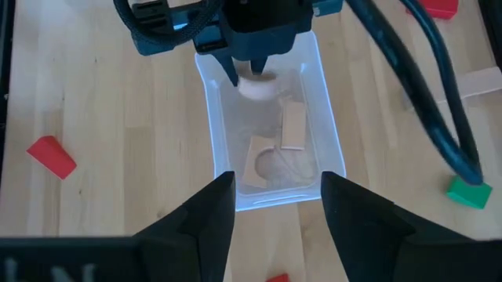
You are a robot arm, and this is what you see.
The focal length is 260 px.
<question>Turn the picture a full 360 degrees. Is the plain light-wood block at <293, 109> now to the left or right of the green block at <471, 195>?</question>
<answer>left</answer>
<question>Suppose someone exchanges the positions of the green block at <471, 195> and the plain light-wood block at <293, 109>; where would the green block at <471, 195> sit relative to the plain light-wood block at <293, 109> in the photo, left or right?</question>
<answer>left</answer>
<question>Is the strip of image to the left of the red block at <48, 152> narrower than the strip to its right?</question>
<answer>yes</answer>
